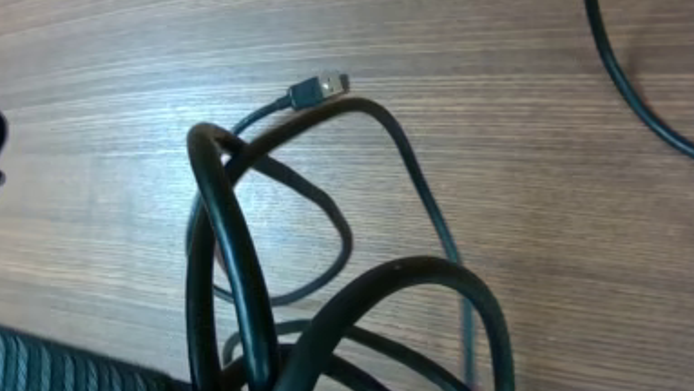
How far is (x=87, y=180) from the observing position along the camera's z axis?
42.2 centimetres

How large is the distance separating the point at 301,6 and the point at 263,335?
0.316 m

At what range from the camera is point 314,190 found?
354 millimetres

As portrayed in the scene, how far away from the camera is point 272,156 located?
36.7cm

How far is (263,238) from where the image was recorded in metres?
0.362

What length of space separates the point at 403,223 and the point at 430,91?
0.245 feet

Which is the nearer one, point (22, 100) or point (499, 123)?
point (499, 123)

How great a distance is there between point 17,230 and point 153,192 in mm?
142

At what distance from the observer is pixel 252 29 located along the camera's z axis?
38.4 centimetres

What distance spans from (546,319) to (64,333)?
0.331 m

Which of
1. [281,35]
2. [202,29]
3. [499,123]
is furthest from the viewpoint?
[202,29]

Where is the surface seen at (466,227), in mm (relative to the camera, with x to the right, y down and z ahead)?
(62, 17, 319)

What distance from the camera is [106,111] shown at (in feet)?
1.391

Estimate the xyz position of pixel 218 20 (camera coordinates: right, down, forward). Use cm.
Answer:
(-8.8, -11.8, 39.5)

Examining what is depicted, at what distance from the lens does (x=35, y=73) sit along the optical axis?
0.459 m

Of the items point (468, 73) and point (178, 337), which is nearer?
point (468, 73)

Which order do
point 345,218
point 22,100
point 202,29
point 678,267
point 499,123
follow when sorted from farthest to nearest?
point 22,100
point 202,29
point 345,218
point 499,123
point 678,267

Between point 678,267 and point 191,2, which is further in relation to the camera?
point 191,2

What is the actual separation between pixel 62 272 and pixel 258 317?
1.277ft

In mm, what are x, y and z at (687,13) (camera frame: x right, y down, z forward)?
(157, -84, 295)

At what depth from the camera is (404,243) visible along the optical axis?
330mm

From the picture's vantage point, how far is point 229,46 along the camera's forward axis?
38.9 centimetres

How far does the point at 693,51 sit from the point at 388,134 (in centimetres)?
14.7
